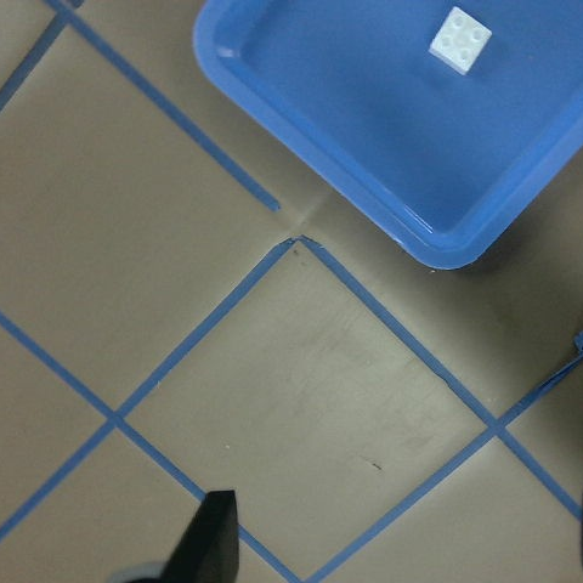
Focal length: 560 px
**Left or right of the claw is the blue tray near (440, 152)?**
Right

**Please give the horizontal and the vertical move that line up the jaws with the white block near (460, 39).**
Right by 5.2 centimeters and up by 21.1 centimeters

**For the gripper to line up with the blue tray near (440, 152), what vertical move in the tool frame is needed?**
Up by 13.6 centimeters

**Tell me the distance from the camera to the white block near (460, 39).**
Approximately 40.5 centimeters

